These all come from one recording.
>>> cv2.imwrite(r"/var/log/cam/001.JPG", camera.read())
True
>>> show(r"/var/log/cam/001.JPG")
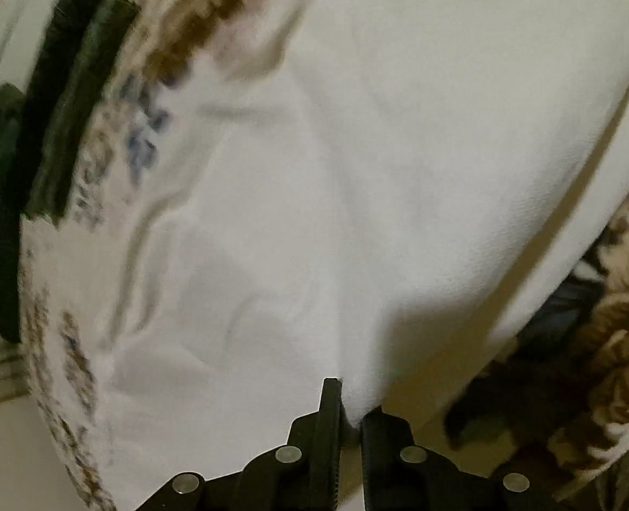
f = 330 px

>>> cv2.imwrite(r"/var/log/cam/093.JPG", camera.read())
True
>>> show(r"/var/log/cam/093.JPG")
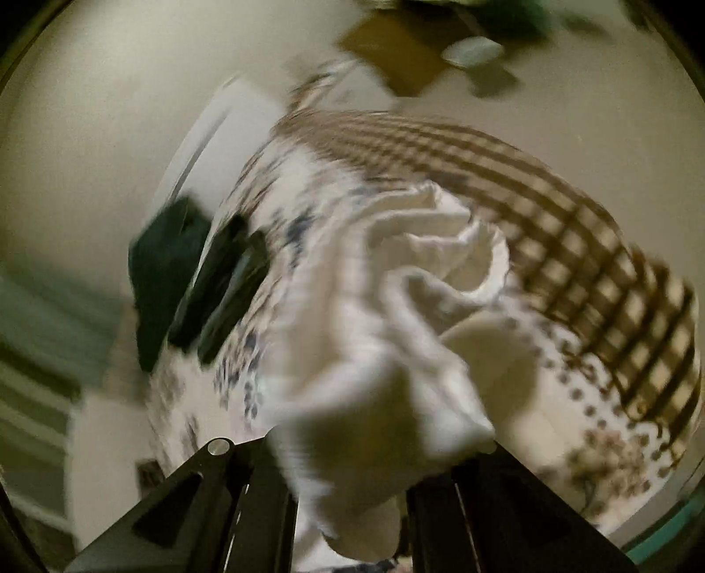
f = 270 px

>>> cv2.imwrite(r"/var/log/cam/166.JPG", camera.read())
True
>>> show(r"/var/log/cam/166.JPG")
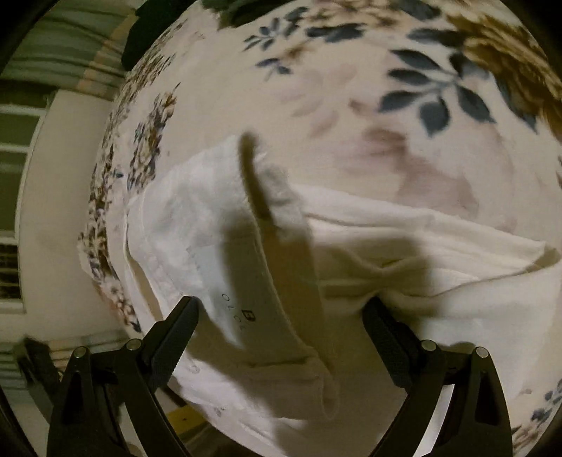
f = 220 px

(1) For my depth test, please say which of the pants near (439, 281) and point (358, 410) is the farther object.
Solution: Point (358, 410) is further.
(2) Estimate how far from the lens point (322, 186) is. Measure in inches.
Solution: Approximately 5.2 in.
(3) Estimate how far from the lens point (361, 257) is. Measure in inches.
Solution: I'd say 4.4 in.
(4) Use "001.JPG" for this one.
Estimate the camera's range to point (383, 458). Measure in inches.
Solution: I'd estimate 2.7 in.
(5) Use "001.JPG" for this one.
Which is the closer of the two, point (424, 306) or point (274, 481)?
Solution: Looks like point (274, 481).
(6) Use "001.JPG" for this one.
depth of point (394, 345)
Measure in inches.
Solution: About 4.3 in from the camera.
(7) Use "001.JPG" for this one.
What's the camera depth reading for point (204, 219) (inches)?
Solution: It's 7.7 in away.
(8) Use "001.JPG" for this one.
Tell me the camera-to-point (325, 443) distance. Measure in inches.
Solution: Looks like 2.9 in.
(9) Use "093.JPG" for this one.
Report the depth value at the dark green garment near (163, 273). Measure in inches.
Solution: Depth: 46.1 in.
